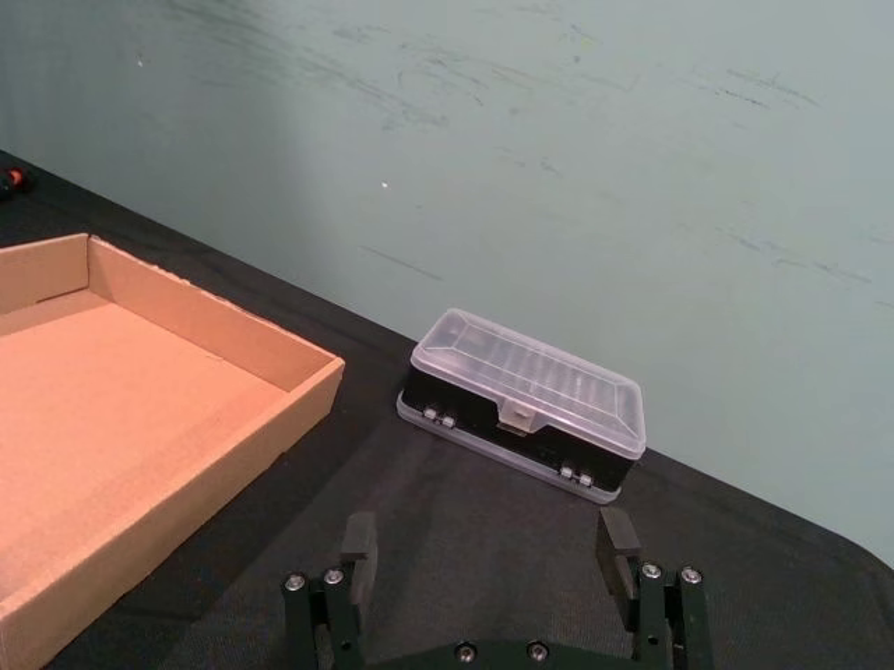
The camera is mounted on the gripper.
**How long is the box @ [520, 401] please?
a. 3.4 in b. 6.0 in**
b.

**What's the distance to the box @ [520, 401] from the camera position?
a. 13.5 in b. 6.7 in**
a.

